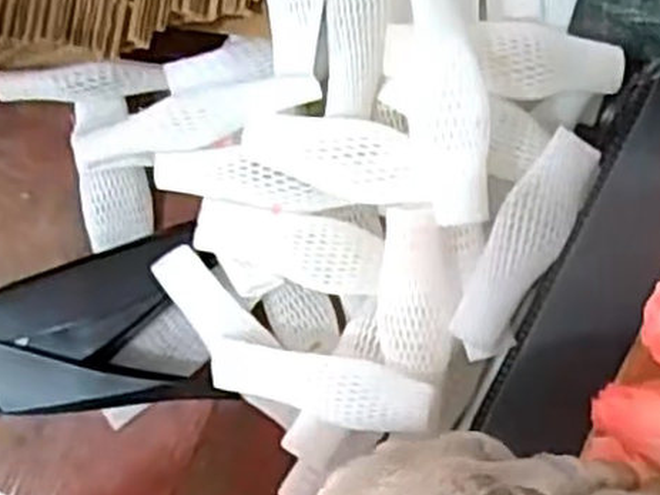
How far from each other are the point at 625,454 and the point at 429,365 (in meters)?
0.089

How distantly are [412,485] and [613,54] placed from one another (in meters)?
0.212

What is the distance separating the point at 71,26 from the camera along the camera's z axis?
364 mm

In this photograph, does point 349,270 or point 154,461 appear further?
point 154,461

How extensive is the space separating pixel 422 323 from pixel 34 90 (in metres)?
0.189

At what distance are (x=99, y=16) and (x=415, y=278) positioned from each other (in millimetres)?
151

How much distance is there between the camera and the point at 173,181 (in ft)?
1.238

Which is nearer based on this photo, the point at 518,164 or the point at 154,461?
the point at 518,164

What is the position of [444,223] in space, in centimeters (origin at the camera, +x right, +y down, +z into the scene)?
(4.1, -0.9, 33.9)

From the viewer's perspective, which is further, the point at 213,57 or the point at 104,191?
the point at 104,191

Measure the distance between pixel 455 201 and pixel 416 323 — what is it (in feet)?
0.156

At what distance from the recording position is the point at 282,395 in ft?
1.254

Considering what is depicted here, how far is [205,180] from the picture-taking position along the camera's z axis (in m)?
0.371

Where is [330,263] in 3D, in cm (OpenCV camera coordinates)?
(0.0, 0.6, 37.1)

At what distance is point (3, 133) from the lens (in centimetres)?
42.6

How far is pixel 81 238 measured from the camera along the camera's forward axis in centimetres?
42.2

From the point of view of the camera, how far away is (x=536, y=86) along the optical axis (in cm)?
35.3

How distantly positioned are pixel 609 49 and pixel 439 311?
121mm

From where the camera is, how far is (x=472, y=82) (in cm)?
33.4

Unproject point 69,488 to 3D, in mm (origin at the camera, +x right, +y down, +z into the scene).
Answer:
(-110, 103, 424)

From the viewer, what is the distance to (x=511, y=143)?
0.357 metres
